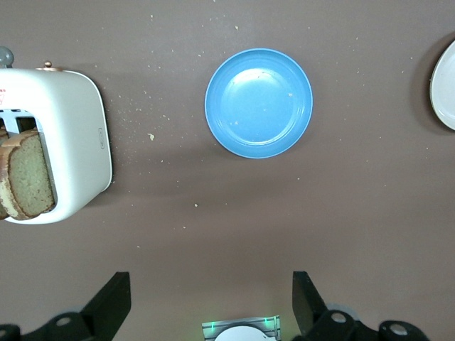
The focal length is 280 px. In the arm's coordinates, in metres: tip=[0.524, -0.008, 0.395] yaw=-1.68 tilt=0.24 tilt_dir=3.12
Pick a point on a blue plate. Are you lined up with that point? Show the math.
Blue plate: pixel (258, 96)
Spot straight below the gripper: (219, 141)
Offset right in the picture: about 0.075 m
Offset up in the picture: about 0.081 m
Picture right, in the arm's axes = (cos(yaw), sin(yaw)) = (cos(-1.68), sin(-1.68)) = (-0.109, -0.994)
Picture up, in the arm's axes = (-sin(yaw), cos(yaw)) = (0.994, -0.109)
Move = offset right * picture right + offset up * picture up = 0.075 * (-0.109, -0.994) + 0.081 * (0.994, -0.109) = (0.072, -0.083) m
Target = tip + move = (0.524, -0.008) + (0.072, -0.083) = (0.596, -0.091) m
Distance to move = sqrt(0.072^2 + (-0.083)^2) = 0.110 m
Lined up (within 0.02 m)? 0.110 >= 0.02, so no
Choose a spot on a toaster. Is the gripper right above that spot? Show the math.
Toaster: pixel (57, 101)
Spot straight below the gripper: (219, 141)
Offset right in the picture: about -0.214 m
Offset up in the picture: about 0.088 m
Picture right, in the arm's axes = (cos(yaw), sin(yaw)) = (cos(-1.68), sin(-1.68)) = (-0.109, -0.994)
Picture up, in the arm's axes = (-sin(yaw), cos(yaw)) = (0.994, -0.109)
Move = offset right * picture right + offset up * picture up = -0.214 * (-0.109, -0.994) + 0.088 * (0.994, -0.109) = (0.111, 0.203) m
Target = tip + move = (0.524, -0.008) + (0.111, 0.203) = (0.635, 0.195) m
Distance to move = sqrt(0.111^2 + 0.203^2) = 0.231 m
Lined up (within 0.02 m)? 0.231 >= 0.02, so no
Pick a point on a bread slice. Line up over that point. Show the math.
Bread slice: pixel (25, 191)
Spot straight below the gripper: (219, 141)
Offset right in the picture: about -0.244 m
Offset up in the picture: about -0.018 m
Picture right, in the arm's axes = (cos(yaw), sin(yaw)) = (cos(-1.68), sin(-1.68)) = (-0.109, -0.994)
Picture up, in the arm's axes = (-sin(yaw), cos(yaw)) = (0.994, -0.109)
Move = offset right * picture right + offset up * picture up = -0.244 * (-0.109, -0.994) + (-0.018) * (0.994, -0.109) = (0.009, 0.244) m
Target = tip + move = (0.524, -0.008) + (0.009, 0.244) = (0.533, 0.236) m
Distance to move = sqrt(0.009^2 + 0.244^2) = 0.244 m
Lined up before the move (within 0.02 m)? 0.244 >= 0.02, so no
